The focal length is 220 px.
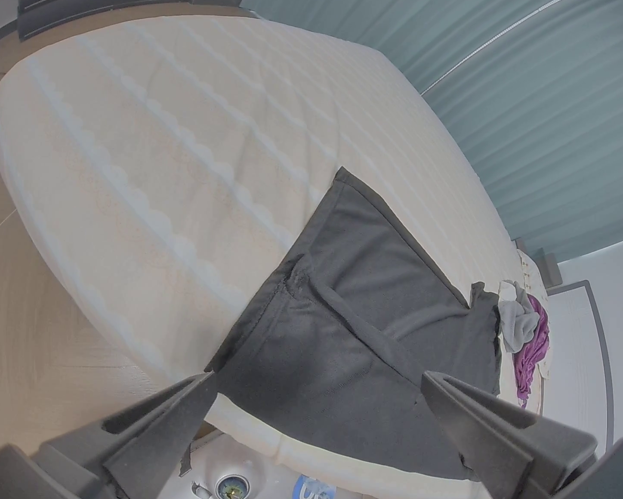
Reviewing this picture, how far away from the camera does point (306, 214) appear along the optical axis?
9.59 inches

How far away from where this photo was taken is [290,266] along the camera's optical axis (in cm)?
20.6

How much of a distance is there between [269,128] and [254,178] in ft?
0.29

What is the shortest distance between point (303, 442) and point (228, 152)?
28.6 centimetres

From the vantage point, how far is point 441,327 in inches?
12.38

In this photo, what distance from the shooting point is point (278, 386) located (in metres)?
0.16

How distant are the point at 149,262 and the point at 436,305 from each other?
0.37m

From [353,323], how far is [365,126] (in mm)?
383

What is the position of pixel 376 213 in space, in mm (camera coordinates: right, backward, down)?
(92, -310, -52)

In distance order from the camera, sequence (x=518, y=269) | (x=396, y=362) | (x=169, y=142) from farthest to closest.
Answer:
(x=518, y=269) → (x=396, y=362) → (x=169, y=142)

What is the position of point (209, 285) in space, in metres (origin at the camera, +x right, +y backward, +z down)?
(-0.080, -0.165, 0.027)

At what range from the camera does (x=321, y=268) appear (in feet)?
0.74

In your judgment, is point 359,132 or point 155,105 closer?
point 155,105

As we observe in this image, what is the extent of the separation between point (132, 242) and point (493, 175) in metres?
1.92

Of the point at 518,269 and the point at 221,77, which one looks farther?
the point at 518,269

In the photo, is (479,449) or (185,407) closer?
(479,449)

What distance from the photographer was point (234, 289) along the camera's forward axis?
175 millimetres

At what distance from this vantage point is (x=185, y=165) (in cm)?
18.4

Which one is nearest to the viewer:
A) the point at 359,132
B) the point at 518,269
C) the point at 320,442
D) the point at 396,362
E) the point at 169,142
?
the point at 320,442

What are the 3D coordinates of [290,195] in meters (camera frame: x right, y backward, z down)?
(-0.023, -0.240, -0.059)

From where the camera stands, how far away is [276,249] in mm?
209

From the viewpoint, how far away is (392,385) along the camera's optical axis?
217 mm

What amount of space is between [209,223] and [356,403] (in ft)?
0.72
